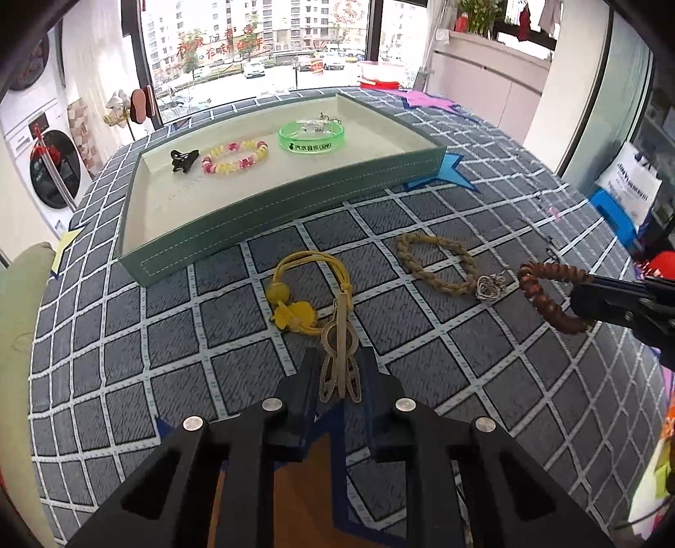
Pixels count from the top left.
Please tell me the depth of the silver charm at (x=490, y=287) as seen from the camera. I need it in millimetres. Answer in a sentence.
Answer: That's 156 millimetres.
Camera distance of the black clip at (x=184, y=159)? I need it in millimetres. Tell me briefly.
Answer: Maybe 219 millimetres.
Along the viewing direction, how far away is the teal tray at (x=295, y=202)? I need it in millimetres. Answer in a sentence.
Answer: The teal tray at (x=295, y=202) sits about 176 millimetres away.
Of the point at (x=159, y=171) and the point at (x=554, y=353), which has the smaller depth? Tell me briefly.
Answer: Going with the point at (x=554, y=353).
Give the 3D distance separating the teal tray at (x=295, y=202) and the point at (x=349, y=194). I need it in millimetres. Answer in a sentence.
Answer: It's about 47 millimetres.
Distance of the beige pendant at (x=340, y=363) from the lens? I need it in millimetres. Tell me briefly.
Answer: Roughly 125 millimetres from the viewpoint.
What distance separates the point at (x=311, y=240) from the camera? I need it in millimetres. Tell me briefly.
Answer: Around 178 millimetres.
